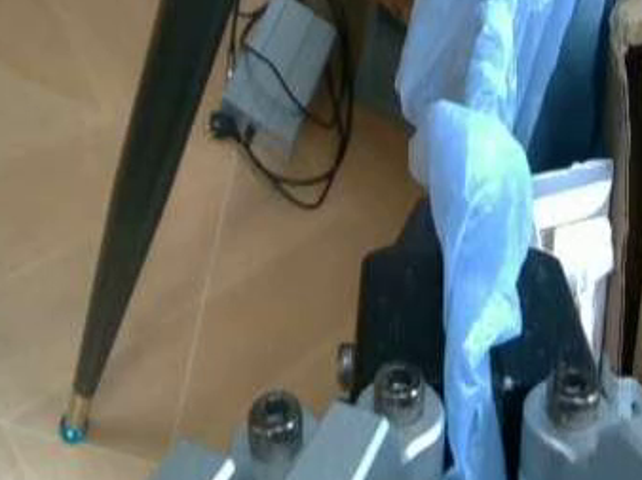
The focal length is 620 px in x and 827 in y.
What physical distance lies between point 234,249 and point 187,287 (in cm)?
9.2

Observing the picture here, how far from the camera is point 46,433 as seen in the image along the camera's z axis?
32.75 inches

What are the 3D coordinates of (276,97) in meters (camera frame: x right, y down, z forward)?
(-0.075, -0.188, 1.110)

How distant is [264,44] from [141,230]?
2.083 ft

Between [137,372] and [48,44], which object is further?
[48,44]

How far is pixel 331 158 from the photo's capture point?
3.784ft

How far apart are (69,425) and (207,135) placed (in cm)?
42.8

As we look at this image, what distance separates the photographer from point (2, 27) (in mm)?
1052

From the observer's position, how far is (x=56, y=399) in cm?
85.1

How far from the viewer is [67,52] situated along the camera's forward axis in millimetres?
1070

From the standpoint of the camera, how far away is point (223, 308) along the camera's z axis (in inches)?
38.27

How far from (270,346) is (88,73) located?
0.458 meters

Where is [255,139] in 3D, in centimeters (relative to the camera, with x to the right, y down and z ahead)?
(-11.2, -13.3, 111.6)

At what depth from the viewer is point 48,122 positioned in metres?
1.009

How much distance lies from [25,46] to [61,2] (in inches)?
3.75

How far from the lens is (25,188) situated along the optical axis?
0.955 m

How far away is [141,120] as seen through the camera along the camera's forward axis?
503 mm

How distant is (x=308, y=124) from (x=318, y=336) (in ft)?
1.071

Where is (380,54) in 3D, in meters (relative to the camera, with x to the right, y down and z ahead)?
(0.121, -0.275, 1.214)

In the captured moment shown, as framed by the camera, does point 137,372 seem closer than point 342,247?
Yes
